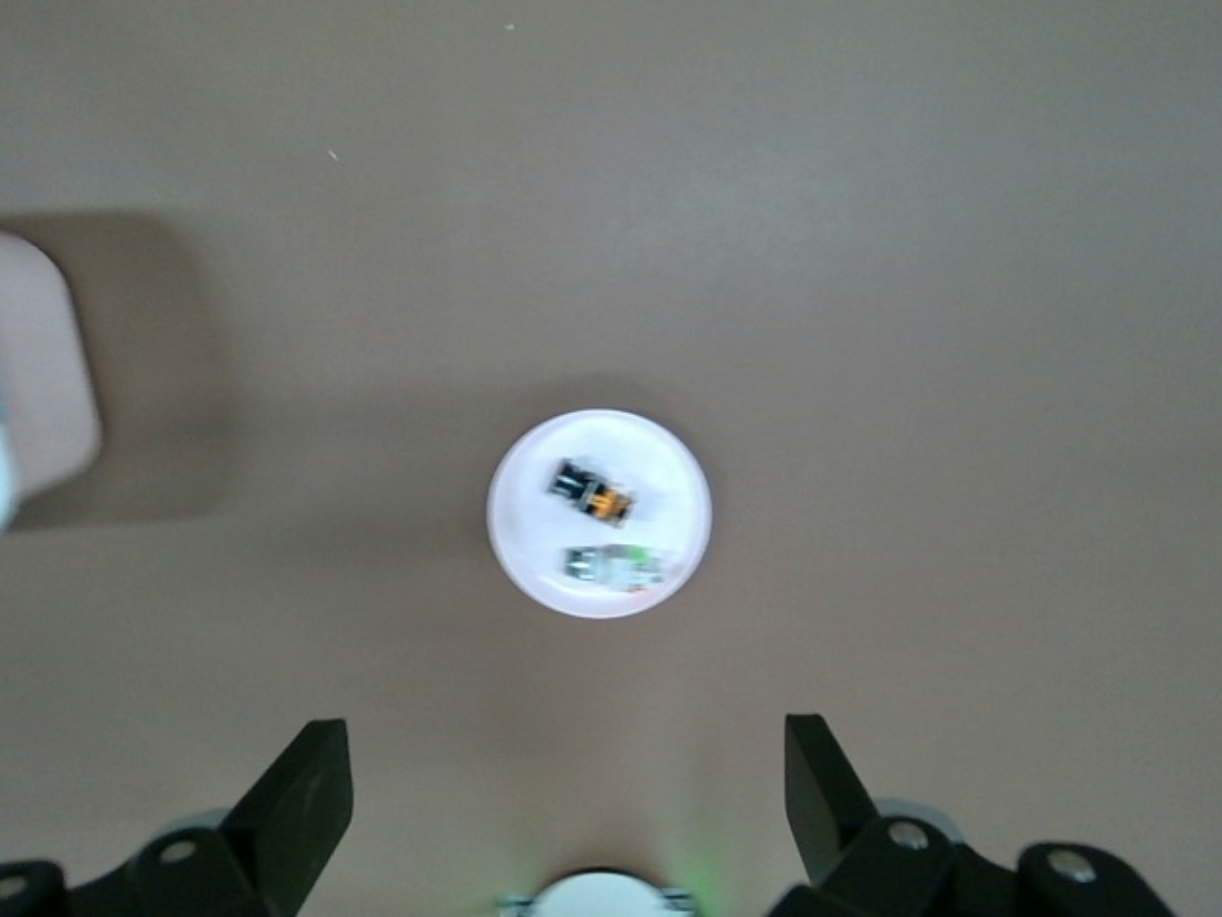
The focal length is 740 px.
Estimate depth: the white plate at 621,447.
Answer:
24.6 in
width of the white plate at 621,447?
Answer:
7.5 in
